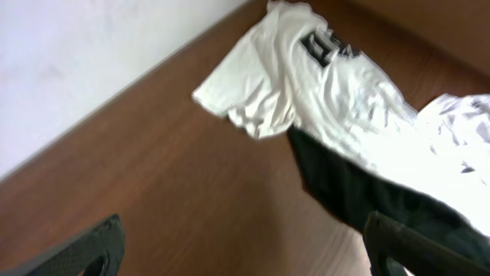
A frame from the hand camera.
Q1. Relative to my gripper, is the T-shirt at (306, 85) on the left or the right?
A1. right

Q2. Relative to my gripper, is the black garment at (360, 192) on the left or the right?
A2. right

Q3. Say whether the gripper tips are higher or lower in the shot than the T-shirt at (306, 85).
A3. lower

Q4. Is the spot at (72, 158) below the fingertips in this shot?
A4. no

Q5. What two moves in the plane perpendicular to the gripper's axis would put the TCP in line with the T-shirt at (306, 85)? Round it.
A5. 11 cm to the right, then 4 cm down

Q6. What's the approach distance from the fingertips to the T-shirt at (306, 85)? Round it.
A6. 37 cm

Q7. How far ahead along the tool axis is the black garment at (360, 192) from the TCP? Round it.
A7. 23 cm

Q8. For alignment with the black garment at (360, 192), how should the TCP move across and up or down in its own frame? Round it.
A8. 17 cm to the right, then 16 cm down

